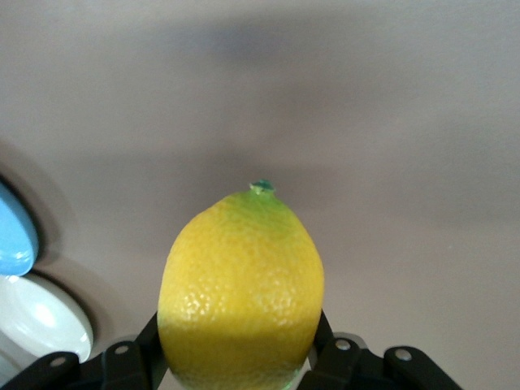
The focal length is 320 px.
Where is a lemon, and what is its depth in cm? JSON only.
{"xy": [240, 296], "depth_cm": 10.1}
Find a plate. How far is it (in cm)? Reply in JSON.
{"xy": [42, 318], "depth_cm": 50.5}
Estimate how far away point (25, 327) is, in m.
0.527
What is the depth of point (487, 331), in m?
0.288
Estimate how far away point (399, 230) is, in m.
0.258
